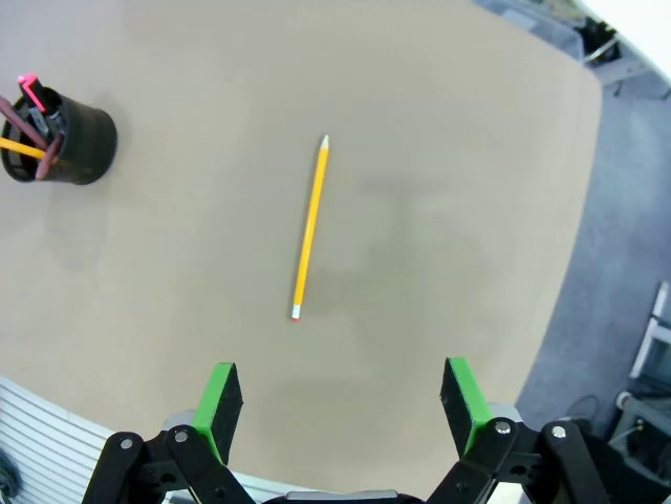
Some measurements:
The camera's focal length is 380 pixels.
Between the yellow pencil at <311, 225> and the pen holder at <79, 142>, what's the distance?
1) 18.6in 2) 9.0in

2

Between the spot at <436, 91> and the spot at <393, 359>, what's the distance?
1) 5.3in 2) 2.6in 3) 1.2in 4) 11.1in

4

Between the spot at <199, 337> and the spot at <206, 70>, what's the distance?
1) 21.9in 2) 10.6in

2

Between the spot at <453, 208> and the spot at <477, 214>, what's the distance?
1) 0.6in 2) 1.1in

2

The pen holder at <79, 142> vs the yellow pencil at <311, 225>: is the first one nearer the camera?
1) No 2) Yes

2

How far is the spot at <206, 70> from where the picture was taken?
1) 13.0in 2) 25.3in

1

